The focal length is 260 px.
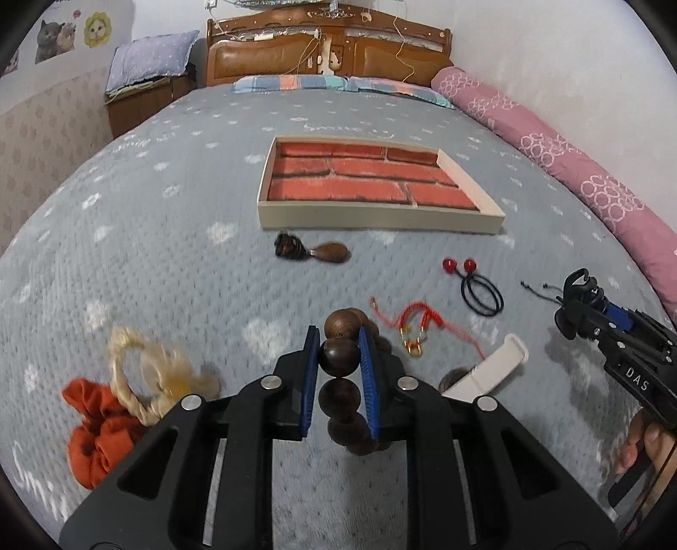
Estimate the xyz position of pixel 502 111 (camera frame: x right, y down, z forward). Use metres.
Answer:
(0.809, -0.780, 0.931)

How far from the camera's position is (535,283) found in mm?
270

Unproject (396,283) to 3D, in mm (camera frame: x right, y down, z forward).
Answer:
(56, 13, 250)

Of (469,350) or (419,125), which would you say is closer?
(469,350)

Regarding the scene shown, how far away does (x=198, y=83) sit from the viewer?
131.3cm

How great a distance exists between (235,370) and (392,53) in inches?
78.81

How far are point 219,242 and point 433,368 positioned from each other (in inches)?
9.74

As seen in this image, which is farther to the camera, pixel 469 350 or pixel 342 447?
pixel 469 350

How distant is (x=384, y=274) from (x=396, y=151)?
32.5 centimetres

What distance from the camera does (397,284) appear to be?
0.818 ft

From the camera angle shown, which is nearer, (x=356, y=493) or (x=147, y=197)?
(x=356, y=493)

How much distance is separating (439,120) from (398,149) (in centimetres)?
63.0

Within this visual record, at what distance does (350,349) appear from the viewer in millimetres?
106

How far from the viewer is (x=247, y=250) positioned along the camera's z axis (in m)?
0.263

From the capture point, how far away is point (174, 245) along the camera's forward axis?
0.256 meters

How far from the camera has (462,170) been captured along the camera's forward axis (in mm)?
407

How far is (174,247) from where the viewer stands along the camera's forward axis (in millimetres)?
254
